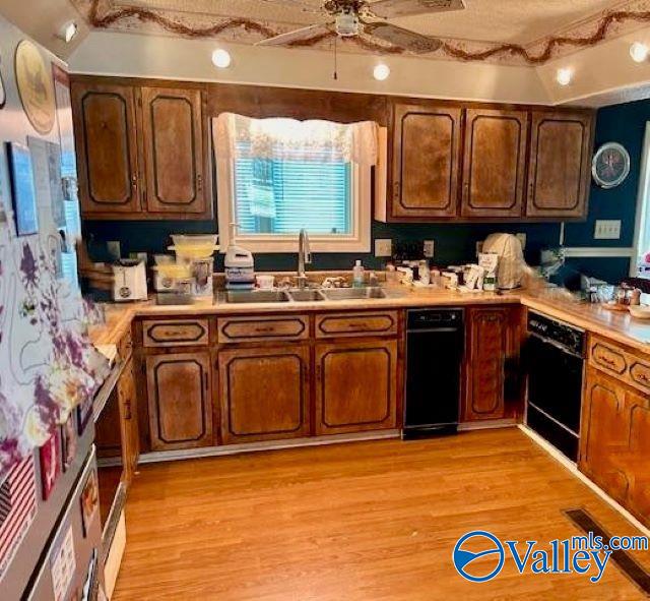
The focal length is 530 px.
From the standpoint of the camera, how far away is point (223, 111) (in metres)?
3.02

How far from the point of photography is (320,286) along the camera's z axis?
3.49 metres

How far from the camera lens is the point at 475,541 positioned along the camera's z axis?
2330 millimetres

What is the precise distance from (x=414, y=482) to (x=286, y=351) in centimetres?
100

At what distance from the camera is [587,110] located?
11.3 ft

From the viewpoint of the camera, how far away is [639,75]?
2705 millimetres

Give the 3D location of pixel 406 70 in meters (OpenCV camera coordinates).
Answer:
(0.50, -1.40, 3.22)

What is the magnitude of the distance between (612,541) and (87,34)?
3558 millimetres

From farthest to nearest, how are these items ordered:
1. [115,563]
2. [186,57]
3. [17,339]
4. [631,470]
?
[186,57] > [631,470] > [115,563] > [17,339]

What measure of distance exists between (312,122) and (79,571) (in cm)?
282

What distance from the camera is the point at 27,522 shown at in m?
0.90

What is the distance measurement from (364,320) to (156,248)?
1396 mm

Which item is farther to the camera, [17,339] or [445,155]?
[445,155]

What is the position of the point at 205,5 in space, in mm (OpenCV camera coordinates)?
(-620, -1531, 2734)

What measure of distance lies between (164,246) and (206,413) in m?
1.10

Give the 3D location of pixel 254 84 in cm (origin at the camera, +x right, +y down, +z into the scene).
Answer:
(-41, -124, 303)

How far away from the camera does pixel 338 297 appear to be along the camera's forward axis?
3406 millimetres

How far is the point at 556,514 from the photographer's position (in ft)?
8.30

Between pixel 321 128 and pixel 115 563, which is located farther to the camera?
pixel 321 128

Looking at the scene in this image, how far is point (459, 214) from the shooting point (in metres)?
3.41

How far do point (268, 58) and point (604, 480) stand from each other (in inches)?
114

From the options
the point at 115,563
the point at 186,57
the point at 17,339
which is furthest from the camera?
the point at 186,57
